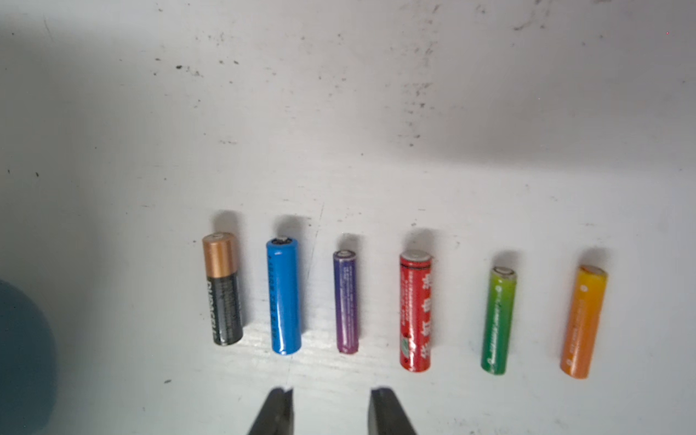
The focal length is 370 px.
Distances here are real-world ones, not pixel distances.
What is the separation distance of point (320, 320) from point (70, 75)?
15.7 cm

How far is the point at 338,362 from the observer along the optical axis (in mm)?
181

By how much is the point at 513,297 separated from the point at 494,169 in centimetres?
4.9

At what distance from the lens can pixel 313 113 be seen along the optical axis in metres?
0.154

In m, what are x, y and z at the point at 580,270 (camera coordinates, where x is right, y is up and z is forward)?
(0.093, -0.019, 0.158)

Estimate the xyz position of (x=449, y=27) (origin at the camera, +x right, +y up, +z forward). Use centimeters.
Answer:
(3.8, 6.8, 14.2)

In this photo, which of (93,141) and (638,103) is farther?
(93,141)

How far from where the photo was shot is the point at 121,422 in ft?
0.665

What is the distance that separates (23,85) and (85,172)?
4.7 centimetres

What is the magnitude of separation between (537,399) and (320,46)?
0.568 feet

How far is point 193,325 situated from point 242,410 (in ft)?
0.163

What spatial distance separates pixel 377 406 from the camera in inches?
3.65

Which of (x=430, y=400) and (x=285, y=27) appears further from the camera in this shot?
(x=430, y=400)

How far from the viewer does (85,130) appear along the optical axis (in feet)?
0.536

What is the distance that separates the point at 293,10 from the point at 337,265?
100mm

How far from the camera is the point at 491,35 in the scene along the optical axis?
0.142 m

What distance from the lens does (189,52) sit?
5.97 inches

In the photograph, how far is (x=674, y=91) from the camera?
142mm

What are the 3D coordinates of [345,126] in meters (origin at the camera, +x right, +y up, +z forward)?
(-0.002, 0.036, 0.154)

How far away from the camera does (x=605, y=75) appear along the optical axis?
14.3 centimetres

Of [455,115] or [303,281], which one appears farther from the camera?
[303,281]
